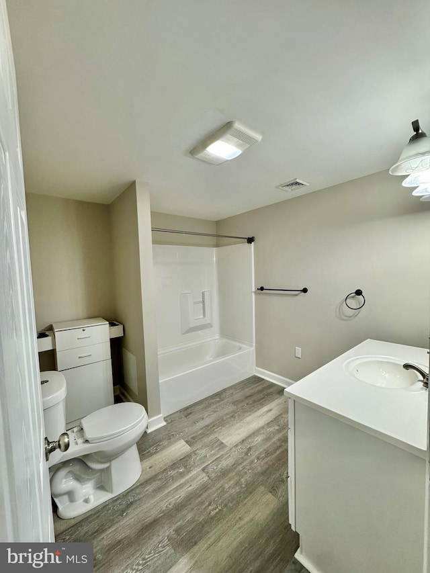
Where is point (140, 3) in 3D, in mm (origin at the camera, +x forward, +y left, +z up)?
(692, 227, 868)

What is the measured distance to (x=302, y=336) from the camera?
2.52m

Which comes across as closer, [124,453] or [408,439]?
[408,439]

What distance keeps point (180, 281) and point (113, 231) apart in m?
1.06

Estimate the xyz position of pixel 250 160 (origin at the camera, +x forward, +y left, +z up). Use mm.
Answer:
(1661, -259, 923)

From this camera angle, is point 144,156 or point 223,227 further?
point 223,227

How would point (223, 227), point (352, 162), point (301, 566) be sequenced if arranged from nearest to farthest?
point (301, 566)
point (352, 162)
point (223, 227)

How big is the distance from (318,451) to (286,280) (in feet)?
6.07

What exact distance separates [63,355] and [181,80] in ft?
7.33

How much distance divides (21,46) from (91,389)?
2.39 meters

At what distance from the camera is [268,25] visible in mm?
770

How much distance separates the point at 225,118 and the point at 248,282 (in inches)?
82.2

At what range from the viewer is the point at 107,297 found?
8.84ft

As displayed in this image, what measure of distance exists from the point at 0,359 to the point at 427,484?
0.82 m

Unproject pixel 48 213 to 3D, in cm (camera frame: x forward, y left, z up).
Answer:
(230, 169, 74)

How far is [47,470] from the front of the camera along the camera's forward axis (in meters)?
0.79

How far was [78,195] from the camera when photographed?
2299 mm

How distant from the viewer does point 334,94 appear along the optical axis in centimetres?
107

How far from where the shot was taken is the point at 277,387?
2.72 meters

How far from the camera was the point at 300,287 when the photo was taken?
251 centimetres

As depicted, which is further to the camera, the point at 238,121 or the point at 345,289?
the point at 345,289

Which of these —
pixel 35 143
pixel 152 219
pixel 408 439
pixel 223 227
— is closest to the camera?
pixel 408 439

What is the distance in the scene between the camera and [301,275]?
2.49 metres
